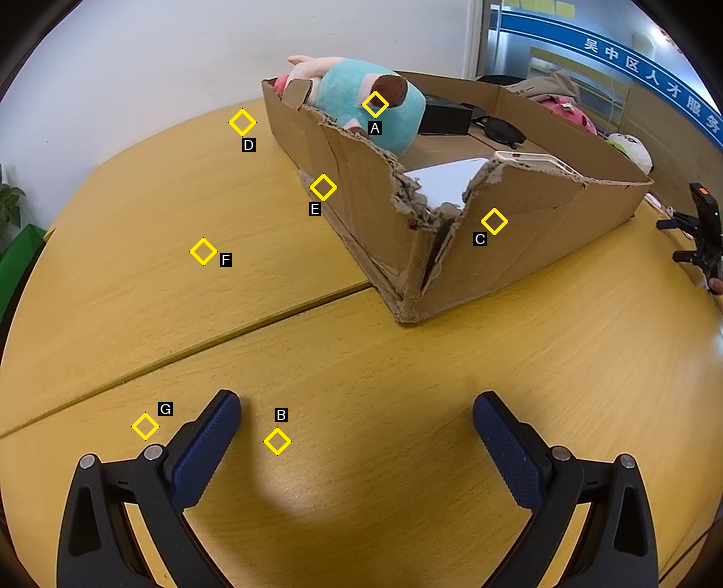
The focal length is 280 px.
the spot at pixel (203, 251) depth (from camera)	168 mm
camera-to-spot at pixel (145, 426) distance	97 mm
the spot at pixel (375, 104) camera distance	154 mm
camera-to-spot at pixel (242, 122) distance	395 mm
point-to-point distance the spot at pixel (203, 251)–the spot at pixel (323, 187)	93 mm
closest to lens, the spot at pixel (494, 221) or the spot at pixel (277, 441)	the spot at pixel (494, 221)
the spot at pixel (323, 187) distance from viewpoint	168 mm
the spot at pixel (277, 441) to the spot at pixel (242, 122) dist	527 mm
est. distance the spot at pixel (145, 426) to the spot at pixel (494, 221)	171 mm
